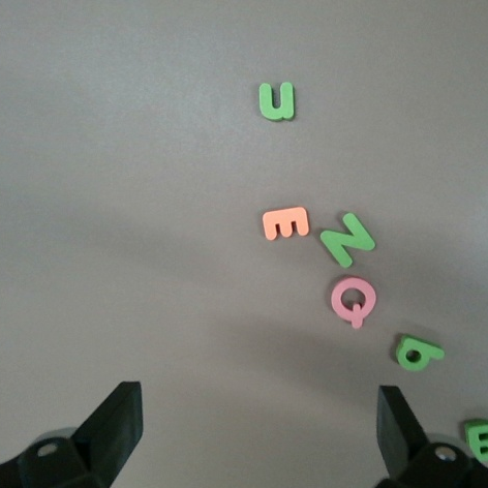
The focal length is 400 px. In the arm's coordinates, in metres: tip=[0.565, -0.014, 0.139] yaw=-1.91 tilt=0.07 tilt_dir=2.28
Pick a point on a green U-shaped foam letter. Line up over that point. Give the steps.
Green U-shaped foam letter: pixel (285, 109)
Spot straight below the gripper: (279, 305)
Offset right in the image: about 0.009 m
Offset up in the image: about 0.142 m
Image right, in the arm's axes = (cos(yaw), sin(yaw)) = (cos(-1.91), sin(-1.91)) = (-0.333, -0.943)
Image up, in the arm's axes = (-sin(yaw), cos(yaw)) = (0.943, -0.333)
Move = offset right * image right + offset up * image up = 0.009 * (-0.333, -0.943) + 0.142 * (0.943, -0.333) = (0.131, -0.056) m
Target = tip + move = (0.565, -0.014) + (0.131, -0.056) = (0.696, -0.070) m
Distance to move = sqrt(0.131^2 + (-0.056)^2) = 0.142 m
Lined up to begin with (within 0.02 m)? 0.142 >= 0.02, so no
